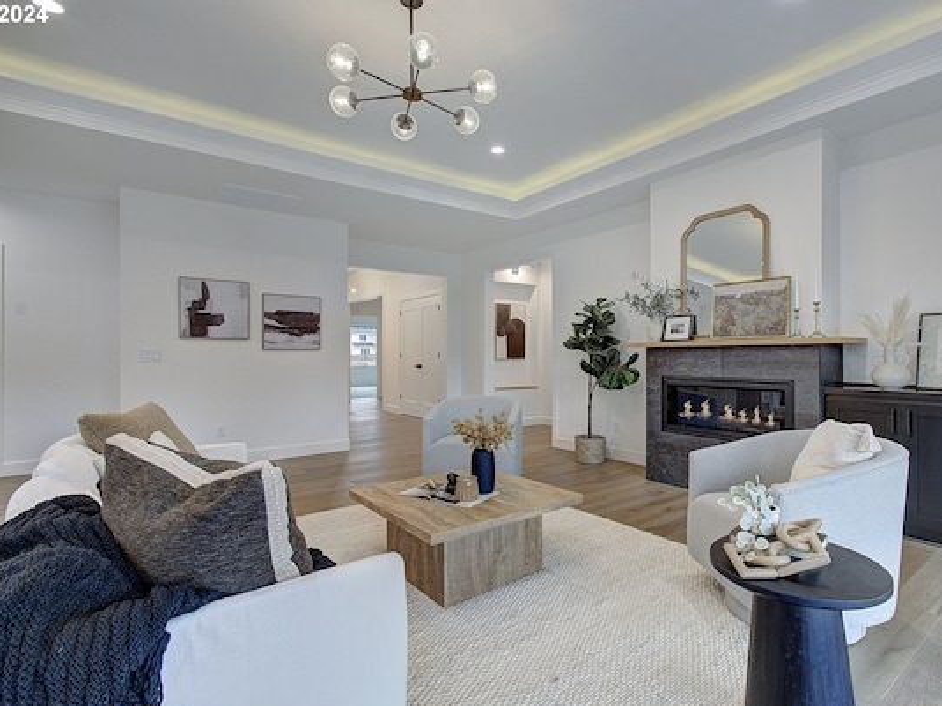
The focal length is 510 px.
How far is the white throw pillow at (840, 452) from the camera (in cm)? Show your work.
Endpoints: (789, 475), (881, 445)
Physical size ≈ 40.8 cm
Size in pixels = √((881 − 789)² + (475 − 445)²) = 97 px
Depth = focal length × physical size / size in pixels = 510 × 40.8 / 97 = 214.5 cm
